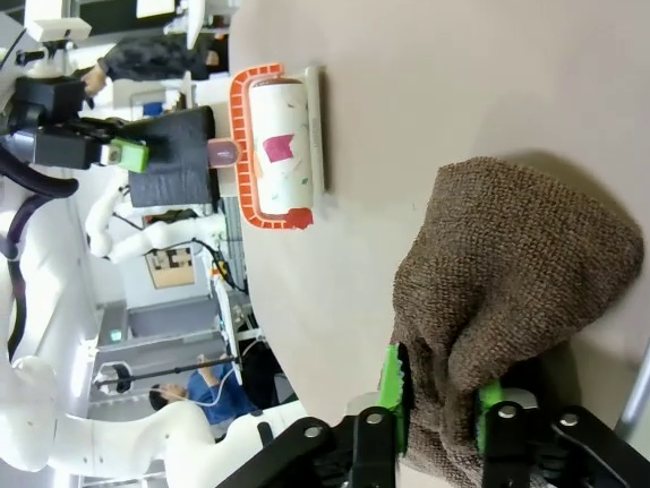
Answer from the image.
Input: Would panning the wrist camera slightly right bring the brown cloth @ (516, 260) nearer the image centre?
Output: yes
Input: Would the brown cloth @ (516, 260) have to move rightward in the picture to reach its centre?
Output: no
